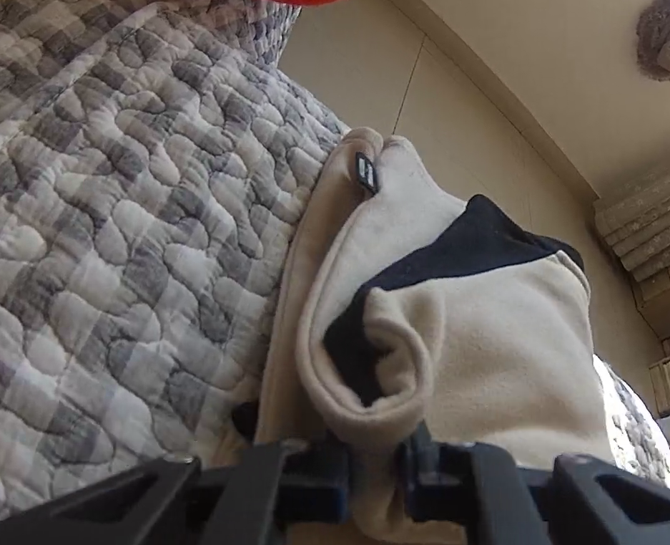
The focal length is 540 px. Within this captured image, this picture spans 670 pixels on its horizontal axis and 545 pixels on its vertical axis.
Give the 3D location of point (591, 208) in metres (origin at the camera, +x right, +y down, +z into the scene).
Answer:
(1.156, -0.298, 2.215)

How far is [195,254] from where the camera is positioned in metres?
0.20

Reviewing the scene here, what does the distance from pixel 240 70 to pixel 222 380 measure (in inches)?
6.37

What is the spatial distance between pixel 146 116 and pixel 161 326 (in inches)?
3.57

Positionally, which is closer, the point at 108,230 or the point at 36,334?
the point at 36,334

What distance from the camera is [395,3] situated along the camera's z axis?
189.0 cm

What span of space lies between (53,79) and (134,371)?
124mm

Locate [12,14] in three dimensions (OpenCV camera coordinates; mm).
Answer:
(-149, -118, 191)

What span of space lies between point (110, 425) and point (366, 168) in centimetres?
15.5

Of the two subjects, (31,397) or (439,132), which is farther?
(439,132)

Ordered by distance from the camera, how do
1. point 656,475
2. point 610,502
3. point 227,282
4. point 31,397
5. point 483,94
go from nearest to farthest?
point 610,502, point 31,397, point 227,282, point 656,475, point 483,94

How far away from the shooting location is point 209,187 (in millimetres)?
215

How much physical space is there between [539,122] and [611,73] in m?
0.38

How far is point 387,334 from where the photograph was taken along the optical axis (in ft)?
0.50

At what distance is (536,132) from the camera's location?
208.9cm

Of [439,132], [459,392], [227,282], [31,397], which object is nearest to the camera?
[31,397]

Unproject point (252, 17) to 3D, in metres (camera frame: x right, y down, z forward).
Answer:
(-0.068, -0.204, 0.392)

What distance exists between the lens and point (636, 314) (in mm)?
2065

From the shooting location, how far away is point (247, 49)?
14.91 inches

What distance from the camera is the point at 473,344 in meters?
0.17

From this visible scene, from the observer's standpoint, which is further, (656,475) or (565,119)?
(565,119)

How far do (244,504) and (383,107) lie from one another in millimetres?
1376

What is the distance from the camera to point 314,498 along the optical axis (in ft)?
0.31
